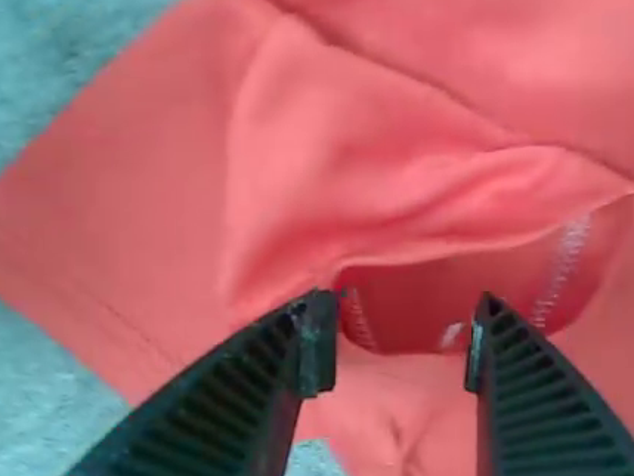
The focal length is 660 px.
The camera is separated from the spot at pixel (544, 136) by 6.4 inches.
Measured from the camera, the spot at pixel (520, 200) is 6.4 inches away.
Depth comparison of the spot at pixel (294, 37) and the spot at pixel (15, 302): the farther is the spot at pixel (15, 302).
